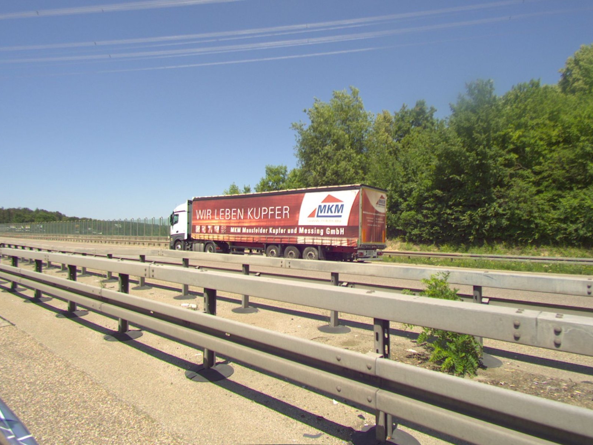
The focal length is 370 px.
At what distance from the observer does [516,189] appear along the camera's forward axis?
2363cm

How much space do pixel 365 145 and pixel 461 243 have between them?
11282mm

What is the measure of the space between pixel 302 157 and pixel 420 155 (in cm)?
1010

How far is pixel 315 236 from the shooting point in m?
18.7

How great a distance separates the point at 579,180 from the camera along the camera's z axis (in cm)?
2287

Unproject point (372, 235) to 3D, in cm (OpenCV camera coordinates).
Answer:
(340, 58, 1667)

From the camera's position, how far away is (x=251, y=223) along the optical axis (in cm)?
2178

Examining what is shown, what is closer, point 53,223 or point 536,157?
point 536,157

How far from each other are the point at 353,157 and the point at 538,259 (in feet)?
50.6

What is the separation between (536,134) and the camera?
2376 cm

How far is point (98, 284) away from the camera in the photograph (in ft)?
32.2

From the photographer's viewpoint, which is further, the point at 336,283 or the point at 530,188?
the point at 530,188

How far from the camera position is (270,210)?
20.9 meters

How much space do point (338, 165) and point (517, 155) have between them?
39.9 feet

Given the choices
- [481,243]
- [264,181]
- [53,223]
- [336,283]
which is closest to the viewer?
[336,283]

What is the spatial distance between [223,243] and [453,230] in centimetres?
1620

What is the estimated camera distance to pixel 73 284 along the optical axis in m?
10.00

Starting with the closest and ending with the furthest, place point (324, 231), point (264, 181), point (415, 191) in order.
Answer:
point (415, 191)
point (324, 231)
point (264, 181)

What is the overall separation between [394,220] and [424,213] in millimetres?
2662

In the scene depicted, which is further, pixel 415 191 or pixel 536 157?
pixel 536 157

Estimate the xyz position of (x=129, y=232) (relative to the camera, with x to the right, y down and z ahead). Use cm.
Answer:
(-2342, 141, 5142)

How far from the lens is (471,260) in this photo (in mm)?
23916

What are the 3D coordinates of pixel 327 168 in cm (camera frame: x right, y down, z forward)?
(255, -430, 3047)
